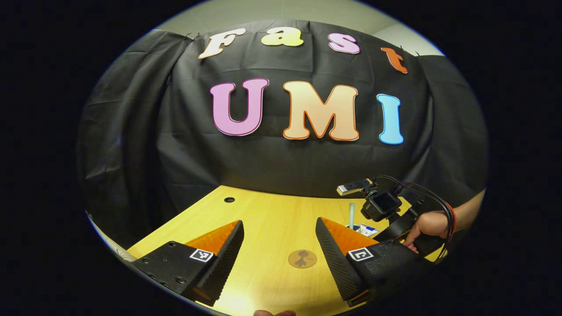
> Is the spot at pixel (185, 114) more than 40 cm from where the picture was taken?
Yes
> Is the spot at pixel (314, 217) more than 70 cm from where the picture was taken?
No
> Is the spot at pixel (250, 127) more than 30 cm from where the picture was taken?
Yes
> Is the spot at pixel (387, 91) more than 100 cm from where the picture was taken?
No
> Is the spot at pixel (362, 145) more than 90 cm from where the picture was taken?
No
> Is the spot at pixel (268, 134) more than 28 cm from where the picture was taken?
Yes
> I'd like the distance from the camera to the spot at pixel (225, 96). [cm] Roughly is fine.
56 cm
